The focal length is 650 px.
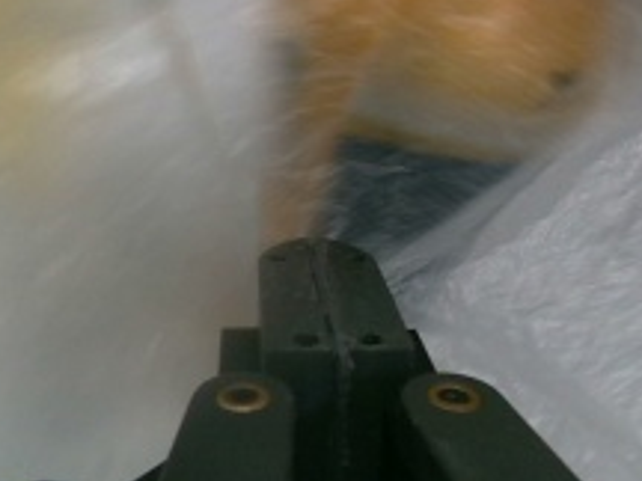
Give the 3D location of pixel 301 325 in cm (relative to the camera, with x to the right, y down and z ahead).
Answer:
(-0.3, 1.1, 8.4)

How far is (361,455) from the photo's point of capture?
3.07 inches

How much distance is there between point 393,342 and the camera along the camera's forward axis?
80mm

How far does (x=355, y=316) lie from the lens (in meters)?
0.087

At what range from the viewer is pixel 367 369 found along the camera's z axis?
7.8 cm

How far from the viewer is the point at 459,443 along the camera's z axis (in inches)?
2.48

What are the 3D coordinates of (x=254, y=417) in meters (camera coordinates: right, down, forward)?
(-0.007, 0.018, 0.066)

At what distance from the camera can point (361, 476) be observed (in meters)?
0.078

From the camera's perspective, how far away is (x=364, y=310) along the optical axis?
0.088 meters

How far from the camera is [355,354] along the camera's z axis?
0.254 feet

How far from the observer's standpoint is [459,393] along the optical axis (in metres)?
0.073

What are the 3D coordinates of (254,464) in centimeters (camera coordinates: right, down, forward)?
(-0.6, 2.1, 5.8)
